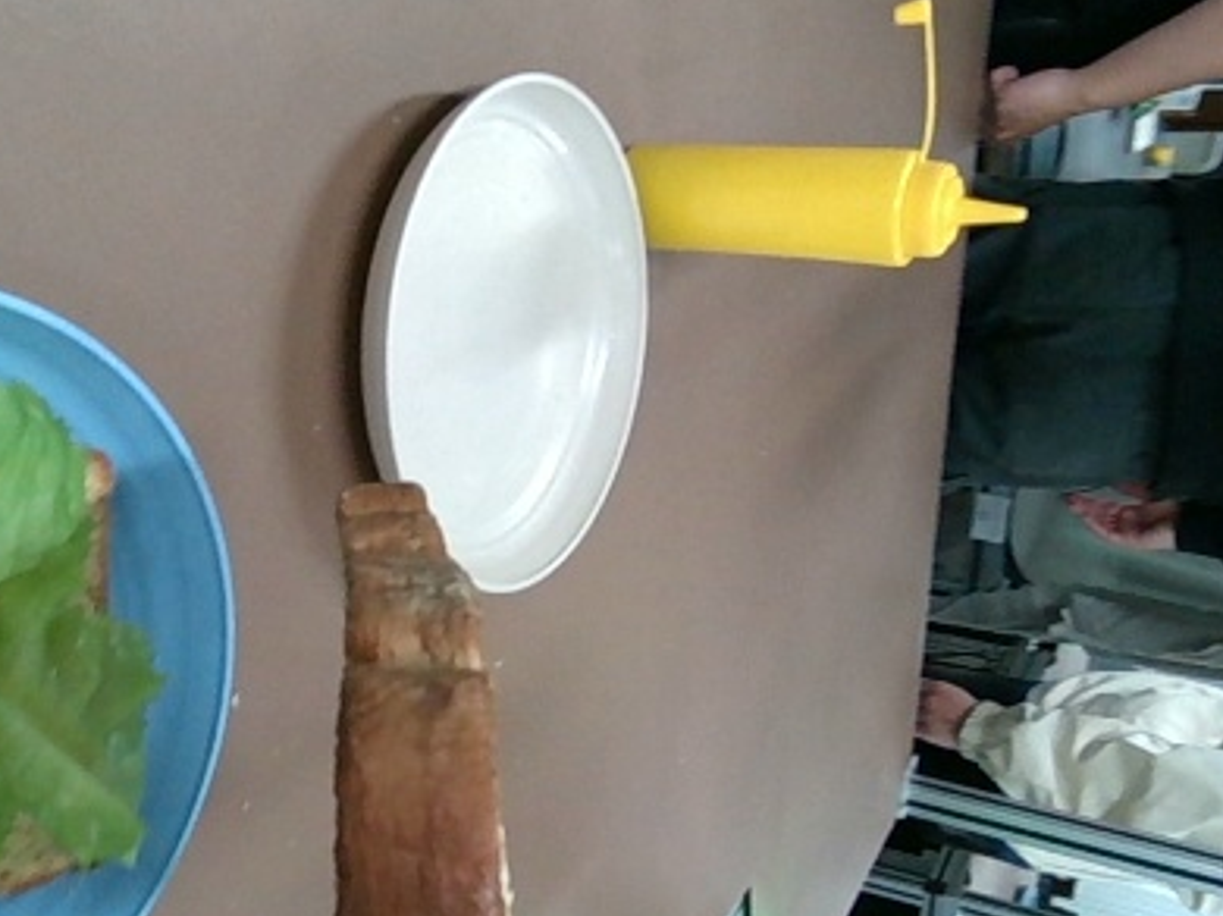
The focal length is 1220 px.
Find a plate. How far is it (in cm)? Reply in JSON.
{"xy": [509, 258], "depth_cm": 49.8}
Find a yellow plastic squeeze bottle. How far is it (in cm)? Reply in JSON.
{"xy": [885, 205], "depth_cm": 51.3}
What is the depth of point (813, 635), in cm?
103.8
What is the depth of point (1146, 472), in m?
1.434
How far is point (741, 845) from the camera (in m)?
0.971
